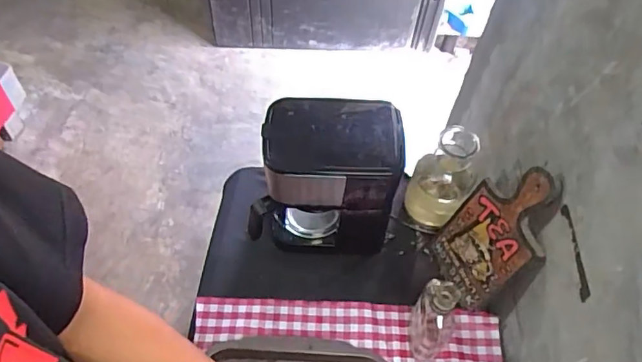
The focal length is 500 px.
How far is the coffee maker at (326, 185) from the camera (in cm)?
80.3
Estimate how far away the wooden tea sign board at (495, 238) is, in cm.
75.1
